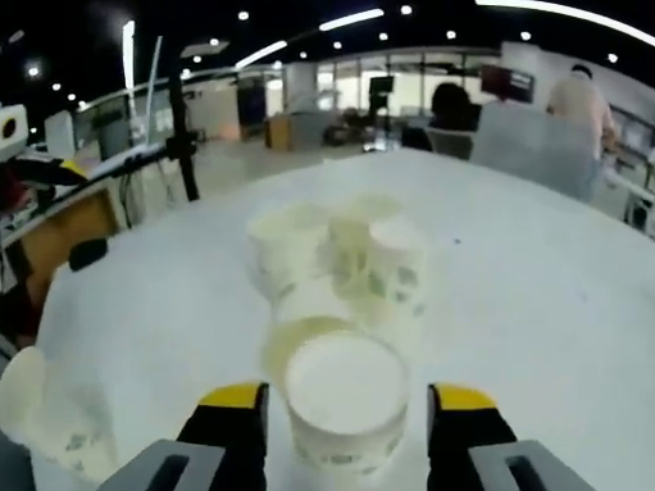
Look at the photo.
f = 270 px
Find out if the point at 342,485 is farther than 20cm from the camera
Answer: No
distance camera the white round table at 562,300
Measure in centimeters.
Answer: 23cm
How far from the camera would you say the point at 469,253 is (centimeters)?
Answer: 33cm
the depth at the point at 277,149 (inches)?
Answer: 200in
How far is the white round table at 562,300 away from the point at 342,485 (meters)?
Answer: 0.31m
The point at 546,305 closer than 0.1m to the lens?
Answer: No
